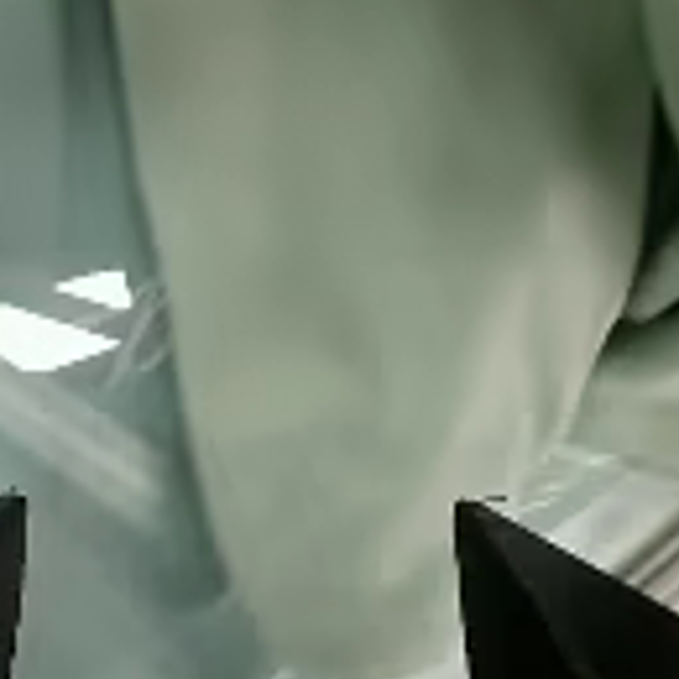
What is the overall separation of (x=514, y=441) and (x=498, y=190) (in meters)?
0.083

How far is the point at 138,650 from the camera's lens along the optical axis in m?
0.242

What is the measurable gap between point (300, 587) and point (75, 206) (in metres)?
0.122

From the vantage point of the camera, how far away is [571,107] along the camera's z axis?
0.289 metres

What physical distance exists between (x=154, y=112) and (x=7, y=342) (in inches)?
1.65

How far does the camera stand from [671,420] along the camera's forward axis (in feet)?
1.396

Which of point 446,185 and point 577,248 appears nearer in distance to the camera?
point 446,185

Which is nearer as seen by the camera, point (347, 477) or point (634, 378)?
point (347, 477)

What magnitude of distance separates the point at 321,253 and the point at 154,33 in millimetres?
63

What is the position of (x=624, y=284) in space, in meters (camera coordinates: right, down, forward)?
(0.078, -0.015, 0.349)

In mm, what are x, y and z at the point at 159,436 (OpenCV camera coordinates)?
(-32, 17, 222)

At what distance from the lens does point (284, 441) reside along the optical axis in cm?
25.1

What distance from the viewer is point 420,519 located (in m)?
0.305

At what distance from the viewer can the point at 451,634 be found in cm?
34.9

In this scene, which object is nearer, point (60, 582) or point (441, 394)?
point (60, 582)

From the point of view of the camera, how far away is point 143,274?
0.203 metres

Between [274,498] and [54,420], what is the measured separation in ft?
0.223

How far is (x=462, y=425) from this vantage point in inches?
11.92

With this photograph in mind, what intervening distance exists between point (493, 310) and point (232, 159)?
104 mm

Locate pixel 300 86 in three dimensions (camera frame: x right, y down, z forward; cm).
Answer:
(-0.7, -4.4, 21.6)

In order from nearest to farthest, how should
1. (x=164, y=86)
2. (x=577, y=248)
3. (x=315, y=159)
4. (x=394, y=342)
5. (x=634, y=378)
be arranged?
(x=164, y=86) → (x=315, y=159) → (x=394, y=342) → (x=577, y=248) → (x=634, y=378)

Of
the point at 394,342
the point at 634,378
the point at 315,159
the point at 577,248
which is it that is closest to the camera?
the point at 315,159

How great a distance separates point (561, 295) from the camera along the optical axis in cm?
32.2
